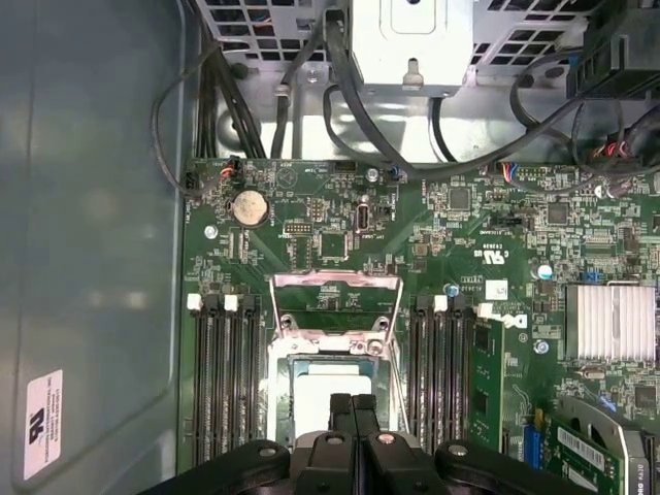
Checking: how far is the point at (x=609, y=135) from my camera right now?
Looks like 9.3 inches.
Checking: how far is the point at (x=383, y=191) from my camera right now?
Looks like 9.5 inches.
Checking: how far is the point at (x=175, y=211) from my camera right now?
Looks like 9.2 inches.
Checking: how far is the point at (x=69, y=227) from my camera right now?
Looks like 5.3 inches.
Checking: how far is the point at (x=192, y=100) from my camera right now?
Looks like 9.9 inches.
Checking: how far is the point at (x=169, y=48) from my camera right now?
Looks like 8.7 inches.
